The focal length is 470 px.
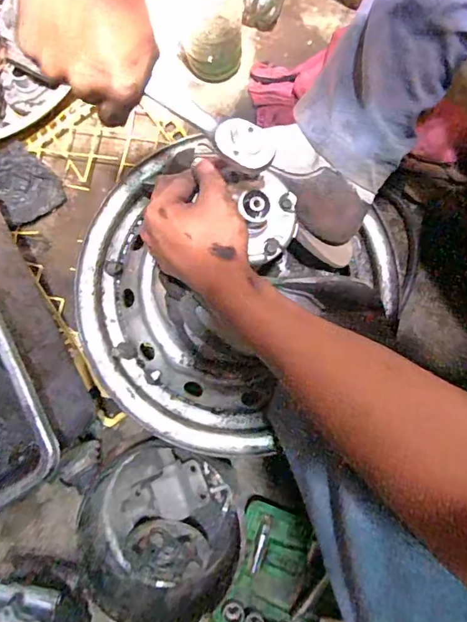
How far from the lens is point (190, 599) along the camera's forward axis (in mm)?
629

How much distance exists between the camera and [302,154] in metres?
0.448

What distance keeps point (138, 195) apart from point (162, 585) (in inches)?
18.47

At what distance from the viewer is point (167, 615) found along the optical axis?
0.620m

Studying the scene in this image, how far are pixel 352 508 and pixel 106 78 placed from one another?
0.325m

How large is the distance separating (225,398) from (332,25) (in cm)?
59.4

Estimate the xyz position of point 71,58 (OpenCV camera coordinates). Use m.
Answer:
(-0.102, -0.160, 0.271)

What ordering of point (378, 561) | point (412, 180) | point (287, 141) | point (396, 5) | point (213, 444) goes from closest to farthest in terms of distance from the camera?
point (378, 561)
point (396, 5)
point (287, 141)
point (213, 444)
point (412, 180)

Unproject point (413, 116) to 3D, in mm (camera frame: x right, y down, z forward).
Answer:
(173, -189, 423)

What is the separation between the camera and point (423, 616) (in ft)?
0.947

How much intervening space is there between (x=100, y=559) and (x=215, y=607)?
0.484ft

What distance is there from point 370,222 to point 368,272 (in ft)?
0.204

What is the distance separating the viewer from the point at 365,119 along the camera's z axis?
0.409 m

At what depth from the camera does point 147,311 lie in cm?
54.0

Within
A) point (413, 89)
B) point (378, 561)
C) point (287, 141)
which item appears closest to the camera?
point (378, 561)

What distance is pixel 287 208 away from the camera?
0.414 metres

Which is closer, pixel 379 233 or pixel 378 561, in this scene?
pixel 378 561

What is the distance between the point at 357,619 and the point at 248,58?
686 mm

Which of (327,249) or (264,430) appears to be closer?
(327,249)

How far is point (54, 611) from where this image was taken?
566mm

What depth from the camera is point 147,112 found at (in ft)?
2.188

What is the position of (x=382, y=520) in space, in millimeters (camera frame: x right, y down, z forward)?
(92, 124, 318)

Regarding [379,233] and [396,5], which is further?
[379,233]
